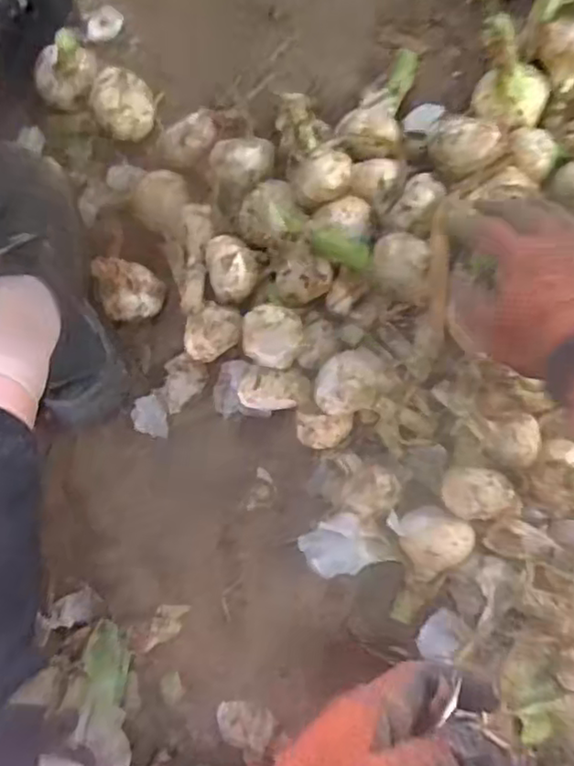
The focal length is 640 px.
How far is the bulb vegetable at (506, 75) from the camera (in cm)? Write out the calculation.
Edge pixels: (506, 13), (506, 129)
Physical span: about 9.2 cm
Span in the image = 129 - 13 = 116 px
Depth = focal length * physical span / span in the image = 640 * 9.2 / 116 = 50.8 cm
